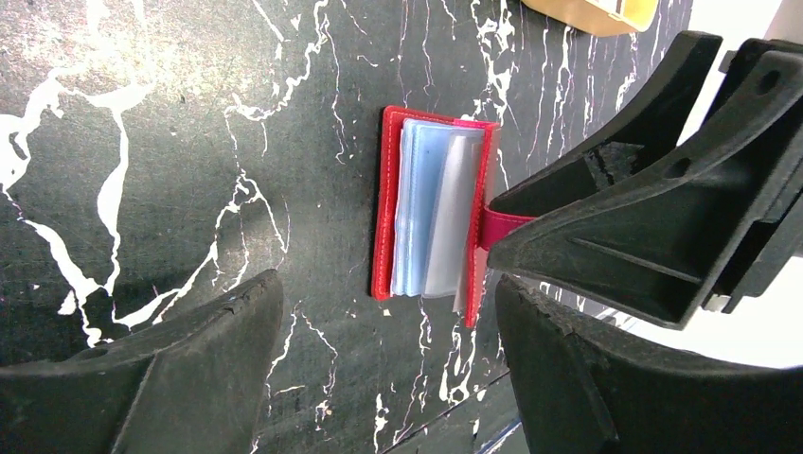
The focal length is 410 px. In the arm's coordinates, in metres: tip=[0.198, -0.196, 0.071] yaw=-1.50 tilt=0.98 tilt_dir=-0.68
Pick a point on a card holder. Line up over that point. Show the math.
Card holder: at (438, 148)
Going straight down, the gripper lands at: (298, 249)
Offset right in the image ≈ 0.073 m
Offset up in the image ≈ 0.045 m
Image right, in the arm's axes = (cos(yaw), sin(yaw)) = (cos(-1.50), sin(-1.50)) = (0.071, -0.997)
Image up, in the arm's axes = (-sin(yaw), cos(yaw)) = (0.997, 0.071)
Move = offset right × image right + offset up × image up = 0.073 × (0.071, -0.997) + 0.045 × (0.997, 0.071) = (0.050, -0.070) m
New position = tip + move = (0.198, -0.196) + (0.050, -0.070) = (0.248, -0.266) m
Distance to move = √(0.050² + (-0.070)²) = 0.086 m
Lined up already (within 0.02 m)? 0.086 ≥ 0.02, so no
